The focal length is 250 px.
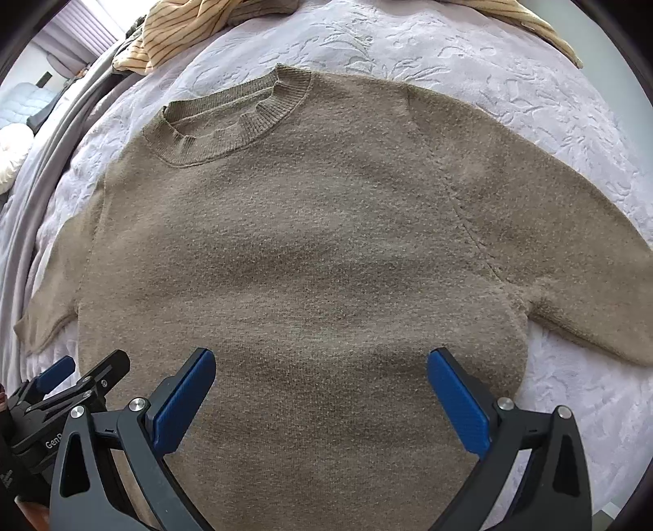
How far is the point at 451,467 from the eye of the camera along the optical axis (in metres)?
0.11

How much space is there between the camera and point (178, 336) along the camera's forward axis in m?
0.16

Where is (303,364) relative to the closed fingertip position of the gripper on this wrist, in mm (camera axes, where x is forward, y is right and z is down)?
(11, -11, 13)

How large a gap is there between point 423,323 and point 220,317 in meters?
0.13

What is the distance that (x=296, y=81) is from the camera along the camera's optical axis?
0.17 metres

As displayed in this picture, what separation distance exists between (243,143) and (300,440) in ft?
0.72

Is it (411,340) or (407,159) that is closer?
(411,340)

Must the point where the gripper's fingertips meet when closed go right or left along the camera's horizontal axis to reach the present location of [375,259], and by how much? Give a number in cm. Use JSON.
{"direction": "right", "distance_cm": 3.1}

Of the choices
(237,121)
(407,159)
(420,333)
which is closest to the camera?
(420,333)

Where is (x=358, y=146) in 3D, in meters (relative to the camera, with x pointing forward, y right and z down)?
(0.159, 0.027, -0.094)

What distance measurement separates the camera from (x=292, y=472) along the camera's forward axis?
0.13 m

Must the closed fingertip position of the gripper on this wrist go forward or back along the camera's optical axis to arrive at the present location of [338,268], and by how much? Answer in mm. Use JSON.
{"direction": "forward", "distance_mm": 21}

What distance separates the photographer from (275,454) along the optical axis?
0.436ft

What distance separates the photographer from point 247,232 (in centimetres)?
16.4

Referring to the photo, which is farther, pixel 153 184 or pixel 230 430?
pixel 153 184

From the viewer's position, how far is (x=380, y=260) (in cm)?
14.6

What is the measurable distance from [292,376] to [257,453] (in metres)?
0.07

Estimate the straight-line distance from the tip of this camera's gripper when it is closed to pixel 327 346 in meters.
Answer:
0.01

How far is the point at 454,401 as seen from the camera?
0.08 meters

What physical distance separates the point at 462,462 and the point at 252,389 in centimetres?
14.6

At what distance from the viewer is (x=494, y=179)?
13.9 centimetres

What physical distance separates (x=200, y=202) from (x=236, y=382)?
13.7cm

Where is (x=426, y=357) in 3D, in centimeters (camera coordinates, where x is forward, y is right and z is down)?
(12.8, 6.0, 4.4)

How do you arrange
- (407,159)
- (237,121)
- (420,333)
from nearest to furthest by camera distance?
(420,333) → (407,159) → (237,121)

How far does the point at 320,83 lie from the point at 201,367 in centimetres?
21.7

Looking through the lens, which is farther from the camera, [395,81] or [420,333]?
[395,81]

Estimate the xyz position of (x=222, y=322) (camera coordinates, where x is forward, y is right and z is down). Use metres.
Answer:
(0.157, -0.066, 0.029)
